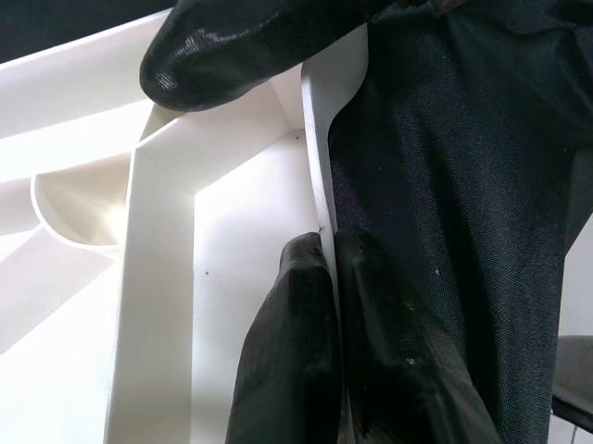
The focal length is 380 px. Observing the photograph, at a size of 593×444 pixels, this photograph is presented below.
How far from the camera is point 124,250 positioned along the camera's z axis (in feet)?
0.383

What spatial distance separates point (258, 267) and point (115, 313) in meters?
0.045

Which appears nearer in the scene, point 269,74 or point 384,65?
point 269,74

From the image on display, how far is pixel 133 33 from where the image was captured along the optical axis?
0.113m

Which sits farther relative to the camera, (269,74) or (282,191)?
(282,191)

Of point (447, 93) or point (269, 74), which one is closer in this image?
point (269, 74)

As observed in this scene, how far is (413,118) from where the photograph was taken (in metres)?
0.118

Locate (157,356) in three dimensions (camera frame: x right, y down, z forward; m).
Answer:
(-0.045, 0.043, 0.120)

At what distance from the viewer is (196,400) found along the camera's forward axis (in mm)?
112

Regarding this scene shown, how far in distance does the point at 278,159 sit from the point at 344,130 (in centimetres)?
2.5

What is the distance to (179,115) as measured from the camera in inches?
4.29

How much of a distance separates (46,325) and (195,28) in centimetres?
11.2

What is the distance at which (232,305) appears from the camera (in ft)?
0.374

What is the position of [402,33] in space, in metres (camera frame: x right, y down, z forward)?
(0.035, -0.063, 0.126)

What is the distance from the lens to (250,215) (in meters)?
0.125

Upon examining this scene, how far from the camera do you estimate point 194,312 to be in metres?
0.115

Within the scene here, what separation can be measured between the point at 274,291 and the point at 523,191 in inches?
3.08

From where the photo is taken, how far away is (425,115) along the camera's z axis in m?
0.117

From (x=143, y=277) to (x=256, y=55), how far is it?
0.266 ft

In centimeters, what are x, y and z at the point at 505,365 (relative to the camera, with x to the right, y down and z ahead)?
(5.0, 3.5, 9.1)
